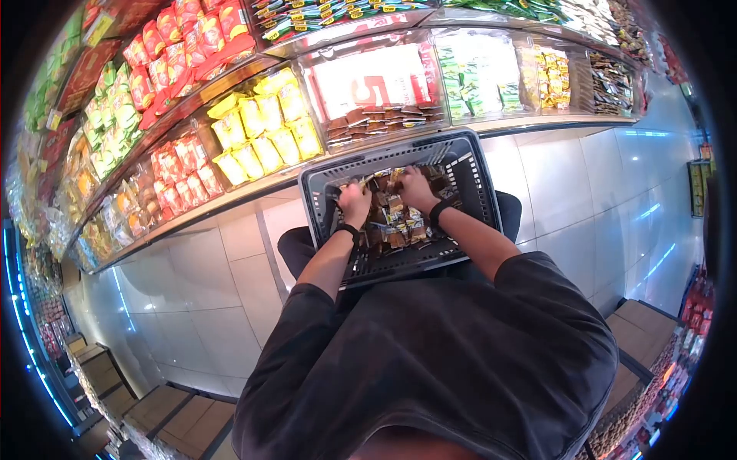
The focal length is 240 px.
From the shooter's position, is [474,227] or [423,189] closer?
[474,227]

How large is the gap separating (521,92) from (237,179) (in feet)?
2.809

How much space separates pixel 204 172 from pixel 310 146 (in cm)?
30.7

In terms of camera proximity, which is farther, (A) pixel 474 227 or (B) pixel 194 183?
(B) pixel 194 183

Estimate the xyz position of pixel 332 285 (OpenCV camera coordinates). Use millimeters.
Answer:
(-54, 103, 430)

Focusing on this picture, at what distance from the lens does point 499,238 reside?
0.381 meters

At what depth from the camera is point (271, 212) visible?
1189 millimetres

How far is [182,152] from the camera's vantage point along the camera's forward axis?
485mm

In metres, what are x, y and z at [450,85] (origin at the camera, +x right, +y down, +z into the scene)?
(0.228, -0.373, 0.490)

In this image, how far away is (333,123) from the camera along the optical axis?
539mm

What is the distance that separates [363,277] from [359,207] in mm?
181

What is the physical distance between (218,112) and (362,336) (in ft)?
2.007

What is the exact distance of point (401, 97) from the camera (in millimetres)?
548

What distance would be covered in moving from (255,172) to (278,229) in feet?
2.249

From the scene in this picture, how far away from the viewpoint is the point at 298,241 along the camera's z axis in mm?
684

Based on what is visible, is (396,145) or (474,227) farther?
(396,145)

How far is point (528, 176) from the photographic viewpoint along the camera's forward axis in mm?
1038

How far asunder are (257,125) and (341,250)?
1.177ft

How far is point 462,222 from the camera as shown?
0.455 metres

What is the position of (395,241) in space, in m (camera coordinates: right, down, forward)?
(0.101, 0.033, 0.697)

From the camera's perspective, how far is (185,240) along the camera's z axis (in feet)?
3.834
